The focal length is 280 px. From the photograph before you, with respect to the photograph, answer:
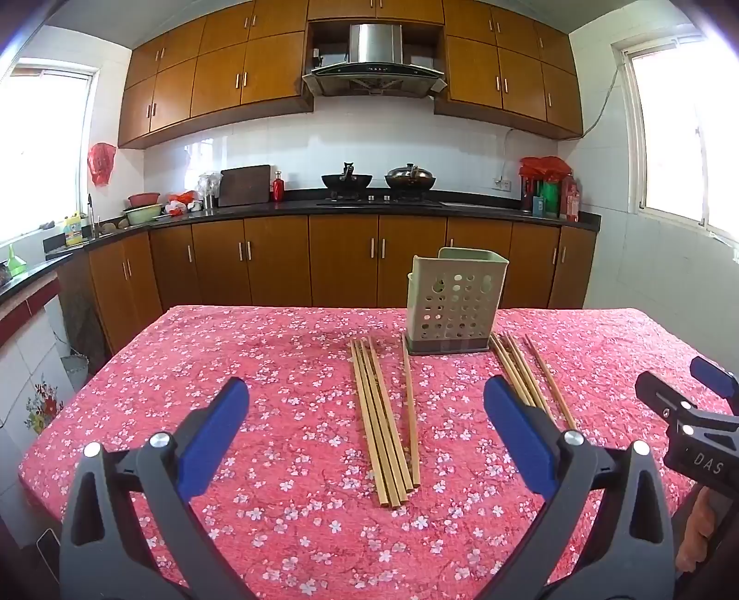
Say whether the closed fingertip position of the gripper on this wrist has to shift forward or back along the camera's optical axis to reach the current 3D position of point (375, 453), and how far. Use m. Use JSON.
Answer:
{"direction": "forward", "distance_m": 0.100}

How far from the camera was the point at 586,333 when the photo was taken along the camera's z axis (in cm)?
44.1

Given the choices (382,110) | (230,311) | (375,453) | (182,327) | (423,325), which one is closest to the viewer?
(375,453)

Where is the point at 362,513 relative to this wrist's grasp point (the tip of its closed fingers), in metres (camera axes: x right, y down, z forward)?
(-0.004, 0.129, 0.043)

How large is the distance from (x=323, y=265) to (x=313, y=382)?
4.148ft

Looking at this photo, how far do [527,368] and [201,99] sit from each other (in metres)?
2.190

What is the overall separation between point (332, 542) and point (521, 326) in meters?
0.468

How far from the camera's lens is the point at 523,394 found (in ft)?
0.964

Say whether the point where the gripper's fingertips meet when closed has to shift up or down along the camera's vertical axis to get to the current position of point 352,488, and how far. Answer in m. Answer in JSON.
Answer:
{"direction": "down", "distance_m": 0.119}

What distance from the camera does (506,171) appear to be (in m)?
1.849

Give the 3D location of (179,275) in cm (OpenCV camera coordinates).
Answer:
(-122.1, -16.9, 154.9)

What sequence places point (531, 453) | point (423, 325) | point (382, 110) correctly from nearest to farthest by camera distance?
point (531, 453) → point (423, 325) → point (382, 110)

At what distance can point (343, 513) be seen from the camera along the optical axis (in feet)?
0.568

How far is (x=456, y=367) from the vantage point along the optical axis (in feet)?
1.184

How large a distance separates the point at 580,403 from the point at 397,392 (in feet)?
0.797

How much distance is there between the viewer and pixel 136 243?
132.9 centimetres

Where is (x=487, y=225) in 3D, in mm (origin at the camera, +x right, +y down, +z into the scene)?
(677, -427, 1467)

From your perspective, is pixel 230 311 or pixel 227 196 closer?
pixel 230 311

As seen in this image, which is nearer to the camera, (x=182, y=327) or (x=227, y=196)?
(x=182, y=327)

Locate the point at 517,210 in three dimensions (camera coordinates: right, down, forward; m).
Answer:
(1.123, -0.686, 1.849)

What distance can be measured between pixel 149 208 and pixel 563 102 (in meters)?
3.203

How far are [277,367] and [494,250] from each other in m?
1.500

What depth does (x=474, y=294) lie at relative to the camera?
0.363 metres

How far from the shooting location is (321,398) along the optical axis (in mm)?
304

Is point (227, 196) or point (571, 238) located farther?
point (227, 196)

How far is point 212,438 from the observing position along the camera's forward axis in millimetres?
74

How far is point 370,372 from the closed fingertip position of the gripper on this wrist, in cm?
22.5
